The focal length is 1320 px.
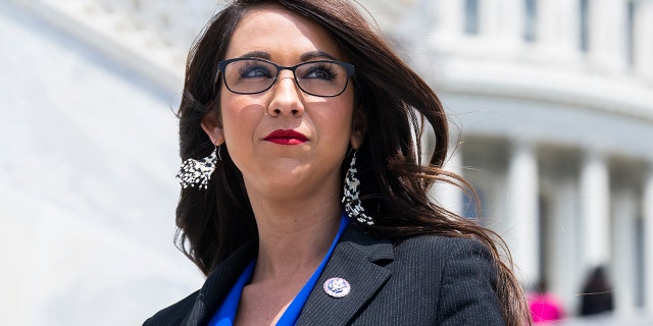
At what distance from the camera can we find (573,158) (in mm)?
52656

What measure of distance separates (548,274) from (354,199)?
166ft

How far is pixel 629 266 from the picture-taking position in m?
54.6

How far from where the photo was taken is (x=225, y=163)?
360 cm

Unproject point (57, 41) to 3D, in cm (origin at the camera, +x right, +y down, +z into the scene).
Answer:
(-151, -68, 744)

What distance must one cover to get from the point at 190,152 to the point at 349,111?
1.98 feet

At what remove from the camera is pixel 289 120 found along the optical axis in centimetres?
305

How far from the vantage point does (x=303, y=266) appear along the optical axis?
3252 mm

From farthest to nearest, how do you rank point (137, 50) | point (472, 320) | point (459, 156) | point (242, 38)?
point (459, 156), point (137, 50), point (242, 38), point (472, 320)

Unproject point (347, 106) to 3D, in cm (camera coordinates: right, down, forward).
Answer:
(5, -14, 318)

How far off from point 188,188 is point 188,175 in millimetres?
68

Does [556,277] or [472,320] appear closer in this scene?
[472,320]

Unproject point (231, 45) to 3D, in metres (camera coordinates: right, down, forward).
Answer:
(-0.24, -0.29, 3.31)

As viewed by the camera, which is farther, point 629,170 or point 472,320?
point 629,170

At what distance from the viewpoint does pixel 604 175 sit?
52812 millimetres

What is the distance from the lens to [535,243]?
50.8m

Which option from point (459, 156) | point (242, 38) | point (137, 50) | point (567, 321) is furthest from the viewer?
point (459, 156)

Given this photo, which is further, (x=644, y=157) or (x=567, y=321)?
(x=644, y=157)

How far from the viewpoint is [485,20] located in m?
53.8

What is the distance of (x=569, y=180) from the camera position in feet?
176

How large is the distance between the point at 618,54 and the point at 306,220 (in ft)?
176

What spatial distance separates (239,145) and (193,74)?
0.42 metres

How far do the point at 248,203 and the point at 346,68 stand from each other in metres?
0.64
